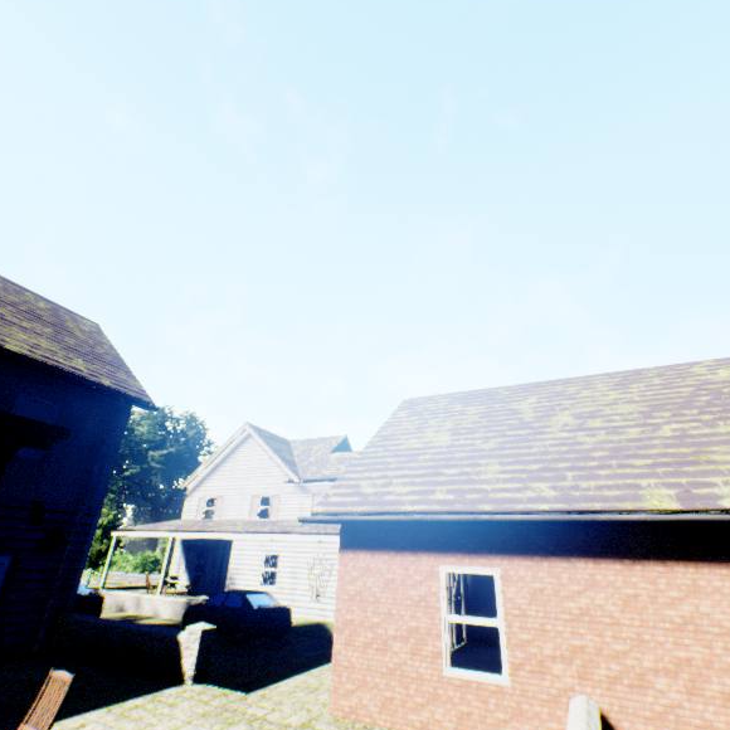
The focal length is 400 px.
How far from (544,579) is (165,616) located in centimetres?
1996

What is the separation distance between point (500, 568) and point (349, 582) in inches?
114

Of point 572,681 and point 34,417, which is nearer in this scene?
point 572,681

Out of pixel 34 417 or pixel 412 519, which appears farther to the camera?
pixel 34 417

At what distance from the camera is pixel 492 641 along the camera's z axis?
1457 cm

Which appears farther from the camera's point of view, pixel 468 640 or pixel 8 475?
pixel 468 640

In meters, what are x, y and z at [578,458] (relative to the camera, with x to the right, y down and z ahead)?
(4.18, 1.85, 7.84)

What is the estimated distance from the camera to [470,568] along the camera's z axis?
22.8 feet

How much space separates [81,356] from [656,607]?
15866mm

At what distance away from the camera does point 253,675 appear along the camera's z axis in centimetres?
1087

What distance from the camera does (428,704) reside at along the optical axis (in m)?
6.44

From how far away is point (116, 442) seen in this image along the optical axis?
1279cm

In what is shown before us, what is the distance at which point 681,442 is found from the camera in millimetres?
7484

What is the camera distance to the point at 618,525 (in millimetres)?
6254

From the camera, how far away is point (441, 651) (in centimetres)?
666

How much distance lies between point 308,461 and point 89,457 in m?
18.2

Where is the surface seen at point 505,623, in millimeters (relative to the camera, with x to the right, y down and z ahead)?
(2254, 4157, 6423)

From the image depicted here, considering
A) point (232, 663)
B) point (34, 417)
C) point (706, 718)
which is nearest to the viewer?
point (706, 718)

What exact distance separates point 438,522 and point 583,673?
2820 millimetres

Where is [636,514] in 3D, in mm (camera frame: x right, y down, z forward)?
(4137, 2286, 6097)

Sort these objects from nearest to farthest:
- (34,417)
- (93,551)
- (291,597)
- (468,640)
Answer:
(468,640) < (34,417) < (291,597) < (93,551)

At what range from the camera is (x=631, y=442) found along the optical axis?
7930 mm

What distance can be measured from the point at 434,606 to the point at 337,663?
212 centimetres
